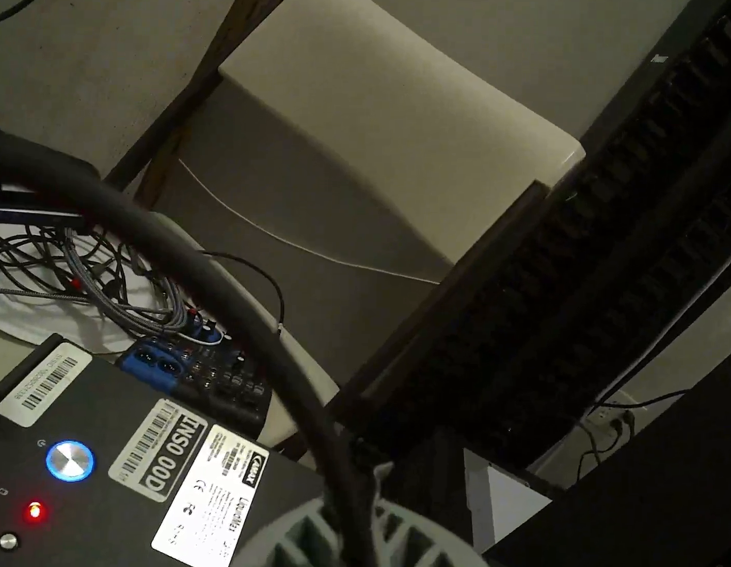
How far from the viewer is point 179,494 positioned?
0.190 meters

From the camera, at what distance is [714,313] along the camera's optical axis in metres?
1.064

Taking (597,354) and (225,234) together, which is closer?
(597,354)

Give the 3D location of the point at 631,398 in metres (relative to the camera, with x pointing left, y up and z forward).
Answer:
(-0.643, -0.262, 1.151)

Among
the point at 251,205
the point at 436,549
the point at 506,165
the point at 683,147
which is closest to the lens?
the point at 436,549

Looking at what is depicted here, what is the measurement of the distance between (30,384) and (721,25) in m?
0.993

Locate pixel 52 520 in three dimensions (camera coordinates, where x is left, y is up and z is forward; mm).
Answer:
(110, -80, 155)

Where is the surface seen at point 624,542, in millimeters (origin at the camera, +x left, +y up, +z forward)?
(-199, -191, 341)

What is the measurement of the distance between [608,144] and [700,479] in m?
0.665

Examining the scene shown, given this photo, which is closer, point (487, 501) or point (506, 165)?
point (506, 165)

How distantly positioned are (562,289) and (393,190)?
44.6 cm

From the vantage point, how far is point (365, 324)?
1131 mm

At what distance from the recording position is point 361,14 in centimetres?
71.7

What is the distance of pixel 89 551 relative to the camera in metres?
0.153

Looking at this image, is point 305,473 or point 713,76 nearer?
point 305,473

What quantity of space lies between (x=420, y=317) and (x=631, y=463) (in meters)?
0.273

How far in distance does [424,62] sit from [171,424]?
62.3 centimetres

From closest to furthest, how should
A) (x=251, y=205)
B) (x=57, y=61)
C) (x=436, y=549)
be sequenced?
(x=436, y=549) → (x=57, y=61) → (x=251, y=205)

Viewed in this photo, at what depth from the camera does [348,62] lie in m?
0.706

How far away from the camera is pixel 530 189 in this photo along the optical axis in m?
0.593

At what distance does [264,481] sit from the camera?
219mm

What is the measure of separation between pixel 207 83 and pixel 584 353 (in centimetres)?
82.4

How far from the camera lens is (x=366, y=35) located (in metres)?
0.707
